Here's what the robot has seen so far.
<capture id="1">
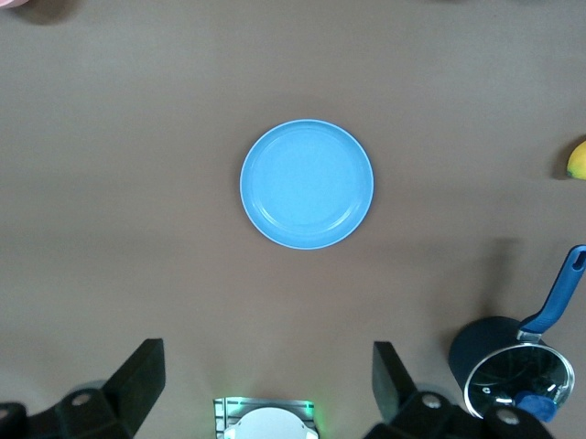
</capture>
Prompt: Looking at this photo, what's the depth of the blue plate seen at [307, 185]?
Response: about 54.5 centimetres

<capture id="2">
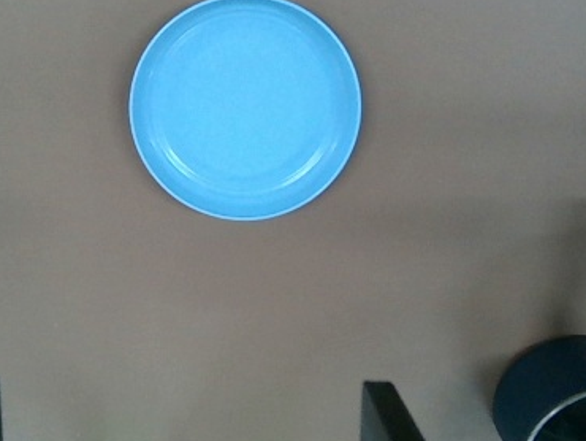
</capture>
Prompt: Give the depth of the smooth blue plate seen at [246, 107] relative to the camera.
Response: about 53.4 centimetres

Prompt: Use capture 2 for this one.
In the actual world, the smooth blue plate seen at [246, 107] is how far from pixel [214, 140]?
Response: about 4.1 centimetres

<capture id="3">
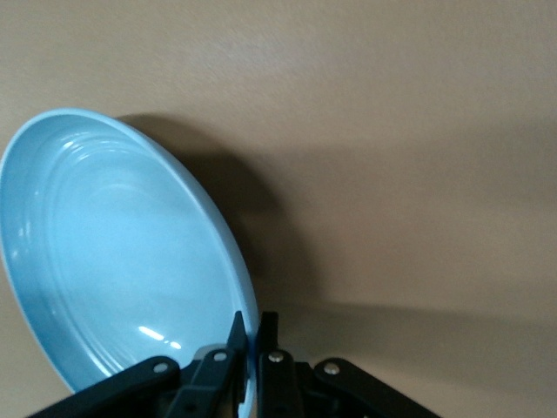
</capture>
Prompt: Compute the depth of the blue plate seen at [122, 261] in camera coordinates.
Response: about 19.2 centimetres

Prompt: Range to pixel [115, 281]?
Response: about 20.0 centimetres

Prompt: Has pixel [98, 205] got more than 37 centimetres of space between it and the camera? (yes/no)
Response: no

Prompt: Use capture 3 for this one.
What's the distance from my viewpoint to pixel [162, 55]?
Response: about 15.5 centimetres

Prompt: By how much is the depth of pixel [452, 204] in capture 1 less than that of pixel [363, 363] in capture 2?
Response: 10.4 centimetres

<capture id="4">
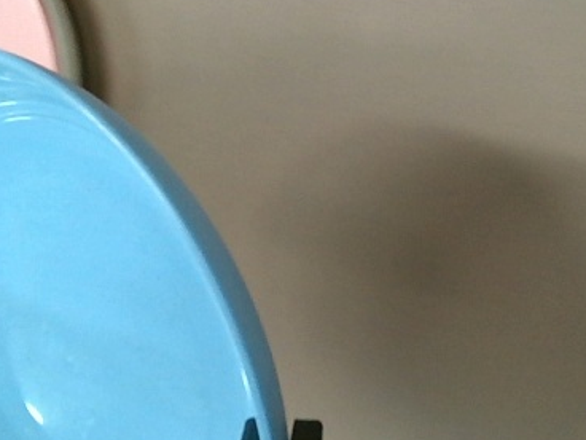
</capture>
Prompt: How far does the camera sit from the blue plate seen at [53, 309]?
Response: about 19.0 centimetres

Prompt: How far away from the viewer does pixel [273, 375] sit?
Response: about 13.5 centimetres

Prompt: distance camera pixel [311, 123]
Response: about 33.2 centimetres

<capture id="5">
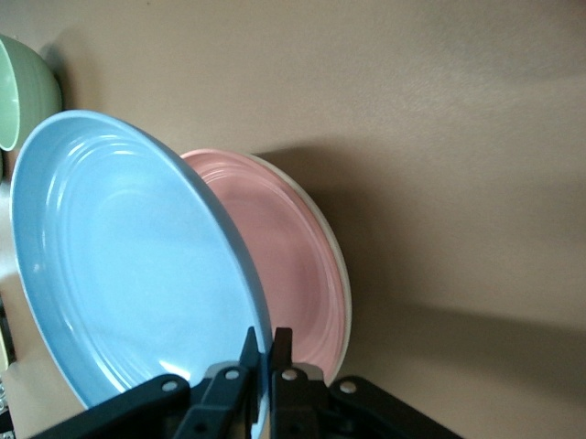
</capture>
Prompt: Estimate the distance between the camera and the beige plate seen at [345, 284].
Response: about 21.0 centimetres

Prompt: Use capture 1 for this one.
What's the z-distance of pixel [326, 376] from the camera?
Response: about 67.5 centimetres

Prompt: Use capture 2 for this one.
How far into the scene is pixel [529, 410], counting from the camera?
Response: about 62.3 centimetres

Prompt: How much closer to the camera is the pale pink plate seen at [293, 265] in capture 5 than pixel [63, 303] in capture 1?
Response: 38.8 centimetres

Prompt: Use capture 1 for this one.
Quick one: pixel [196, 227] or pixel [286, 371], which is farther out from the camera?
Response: pixel [286, 371]

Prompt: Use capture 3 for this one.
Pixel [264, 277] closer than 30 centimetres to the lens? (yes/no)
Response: yes

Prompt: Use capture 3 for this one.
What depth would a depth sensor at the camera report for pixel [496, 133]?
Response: about 11.6 centimetres

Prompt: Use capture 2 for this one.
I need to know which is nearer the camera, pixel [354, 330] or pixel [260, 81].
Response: pixel [260, 81]

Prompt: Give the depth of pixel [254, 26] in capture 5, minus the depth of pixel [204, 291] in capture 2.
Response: -37.0 centimetres

